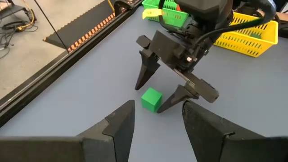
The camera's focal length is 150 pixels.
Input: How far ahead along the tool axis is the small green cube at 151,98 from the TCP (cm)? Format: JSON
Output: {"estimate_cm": 14.8}
